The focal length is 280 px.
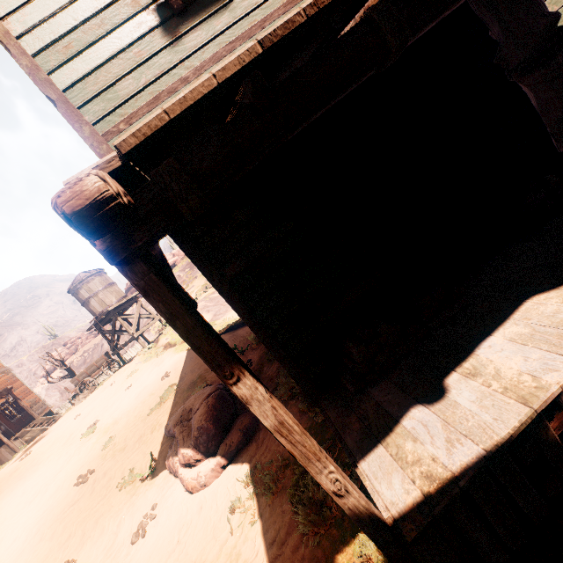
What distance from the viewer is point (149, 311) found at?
68.0 feet

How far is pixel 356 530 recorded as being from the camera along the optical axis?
3.01 metres

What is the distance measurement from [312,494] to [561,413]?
2957mm

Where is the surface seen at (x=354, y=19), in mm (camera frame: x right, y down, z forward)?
(471, -1679, 1806)

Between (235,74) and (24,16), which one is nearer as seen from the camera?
(235,74)

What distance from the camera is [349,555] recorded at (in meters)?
2.88

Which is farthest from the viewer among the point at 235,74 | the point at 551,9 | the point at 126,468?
the point at 126,468

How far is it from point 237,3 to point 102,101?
76.8 inches

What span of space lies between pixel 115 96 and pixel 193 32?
1164 mm

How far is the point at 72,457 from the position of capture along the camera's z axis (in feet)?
36.0

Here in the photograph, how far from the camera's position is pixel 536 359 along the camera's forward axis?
2.22 m

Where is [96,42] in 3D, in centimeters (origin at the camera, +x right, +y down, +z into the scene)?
(-202, -261, 308)

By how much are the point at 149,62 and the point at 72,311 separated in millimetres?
90420

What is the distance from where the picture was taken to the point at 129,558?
214 inches

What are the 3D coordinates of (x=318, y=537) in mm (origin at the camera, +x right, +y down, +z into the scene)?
(415, 2906, 3201)

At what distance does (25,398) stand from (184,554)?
24129 mm

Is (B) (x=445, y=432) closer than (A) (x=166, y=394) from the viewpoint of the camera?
Yes

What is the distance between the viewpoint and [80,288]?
18500mm

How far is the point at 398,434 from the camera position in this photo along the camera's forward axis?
2.50 metres

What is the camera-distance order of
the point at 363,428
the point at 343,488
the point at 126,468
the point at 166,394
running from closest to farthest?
the point at 343,488
the point at 363,428
the point at 126,468
the point at 166,394

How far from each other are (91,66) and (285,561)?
6.00m

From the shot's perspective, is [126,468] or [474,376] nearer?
[474,376]

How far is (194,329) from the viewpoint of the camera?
1.63 metres
